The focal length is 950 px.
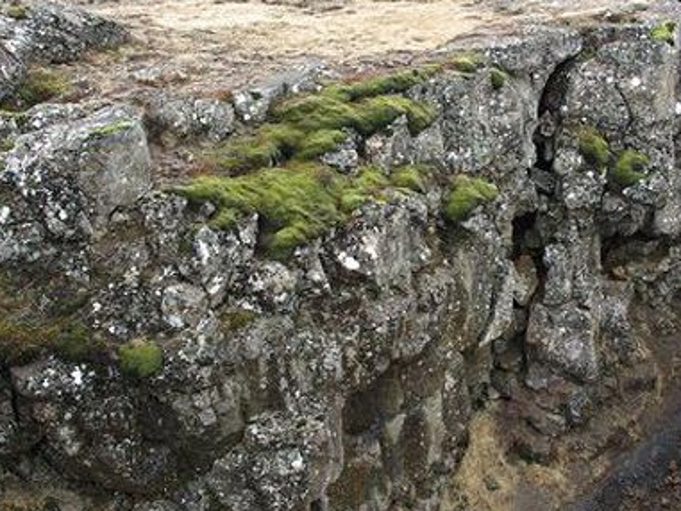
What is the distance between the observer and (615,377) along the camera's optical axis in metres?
22.2

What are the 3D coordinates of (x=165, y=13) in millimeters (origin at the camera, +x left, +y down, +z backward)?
(4810, -6680, -26346)

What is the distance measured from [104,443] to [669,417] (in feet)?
44.6

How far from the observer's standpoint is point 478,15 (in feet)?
83.8

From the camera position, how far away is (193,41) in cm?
2317

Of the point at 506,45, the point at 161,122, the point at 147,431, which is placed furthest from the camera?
the point at 506,45

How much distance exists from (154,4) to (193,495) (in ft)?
55.8

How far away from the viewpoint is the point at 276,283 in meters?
15.3

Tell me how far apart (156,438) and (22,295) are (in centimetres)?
297

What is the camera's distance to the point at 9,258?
1502cm

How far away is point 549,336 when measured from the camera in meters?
21.4

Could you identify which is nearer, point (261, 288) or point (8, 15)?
point (261, 288)

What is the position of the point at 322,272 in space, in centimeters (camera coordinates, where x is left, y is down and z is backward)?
(29, 28, -1612)

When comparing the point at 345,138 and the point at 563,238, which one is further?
the point at 563,238

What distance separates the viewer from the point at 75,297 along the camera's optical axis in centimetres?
1473

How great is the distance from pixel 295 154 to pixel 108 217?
396 centimetres

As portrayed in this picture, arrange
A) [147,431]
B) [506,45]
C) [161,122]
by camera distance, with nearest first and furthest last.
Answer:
[147,431]
[161,122]
[506,45]

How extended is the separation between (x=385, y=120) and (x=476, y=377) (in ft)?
20.1

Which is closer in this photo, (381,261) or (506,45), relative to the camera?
(381,261)

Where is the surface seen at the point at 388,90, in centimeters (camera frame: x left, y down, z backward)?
(-99, -337, -1926)

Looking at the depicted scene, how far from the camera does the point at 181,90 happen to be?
19.0 meters

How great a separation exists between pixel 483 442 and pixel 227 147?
868 centimetres

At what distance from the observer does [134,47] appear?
22114 mm
